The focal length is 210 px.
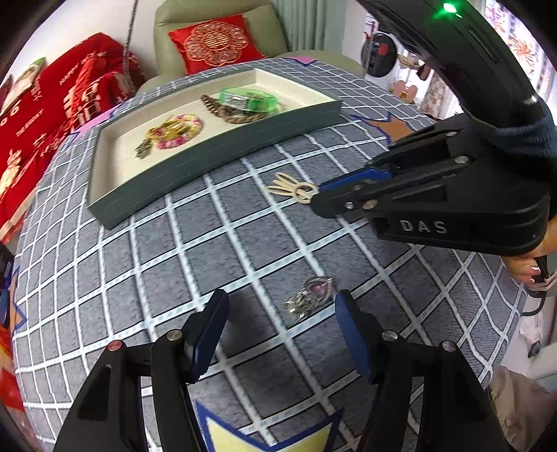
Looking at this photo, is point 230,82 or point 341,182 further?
point 230,82

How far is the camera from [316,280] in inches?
5.20

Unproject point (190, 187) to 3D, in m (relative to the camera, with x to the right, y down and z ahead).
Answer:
(-0.079, -0.045, 0.173)

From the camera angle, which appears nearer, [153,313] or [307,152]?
[153,313]

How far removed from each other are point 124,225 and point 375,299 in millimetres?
208

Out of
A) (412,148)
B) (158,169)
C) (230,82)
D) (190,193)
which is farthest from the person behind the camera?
(230,82)

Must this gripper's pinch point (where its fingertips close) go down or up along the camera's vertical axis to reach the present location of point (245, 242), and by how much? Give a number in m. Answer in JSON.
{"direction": "up", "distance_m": 0.032}

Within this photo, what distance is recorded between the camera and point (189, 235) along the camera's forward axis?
0.149 meters

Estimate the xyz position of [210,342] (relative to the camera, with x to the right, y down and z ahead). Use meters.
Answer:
(-0.030, 0.044, 0.079)

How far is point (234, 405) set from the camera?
0.302 ft

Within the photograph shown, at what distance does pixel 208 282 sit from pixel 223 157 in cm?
11.3

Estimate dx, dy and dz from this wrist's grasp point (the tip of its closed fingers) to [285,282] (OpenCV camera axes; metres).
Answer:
(0.003, -0.007, 0.002)

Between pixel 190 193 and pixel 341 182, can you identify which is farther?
pixel 190 193

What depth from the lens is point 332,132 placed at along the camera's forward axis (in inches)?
8.80

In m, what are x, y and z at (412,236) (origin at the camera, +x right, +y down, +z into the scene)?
(0.053, -0.001, 0.075)

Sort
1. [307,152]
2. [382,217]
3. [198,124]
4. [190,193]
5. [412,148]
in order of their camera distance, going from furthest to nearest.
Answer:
[198,124], [307,152], [190,193], [412,148], [382,217]

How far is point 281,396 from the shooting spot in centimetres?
9.6

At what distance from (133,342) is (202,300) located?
6.1cm

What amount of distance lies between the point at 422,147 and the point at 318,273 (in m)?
0.109

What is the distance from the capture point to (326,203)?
14.0 cm

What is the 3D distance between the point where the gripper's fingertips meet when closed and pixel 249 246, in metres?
0.039

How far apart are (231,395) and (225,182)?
161 millimetres

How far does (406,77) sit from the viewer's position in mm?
1486

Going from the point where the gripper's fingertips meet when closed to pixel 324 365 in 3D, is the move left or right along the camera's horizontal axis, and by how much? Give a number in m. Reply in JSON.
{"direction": "right", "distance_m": 0.025}

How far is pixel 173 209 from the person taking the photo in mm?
161

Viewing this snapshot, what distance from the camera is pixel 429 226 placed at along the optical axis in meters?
0.066

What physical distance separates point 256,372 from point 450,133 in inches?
7.22
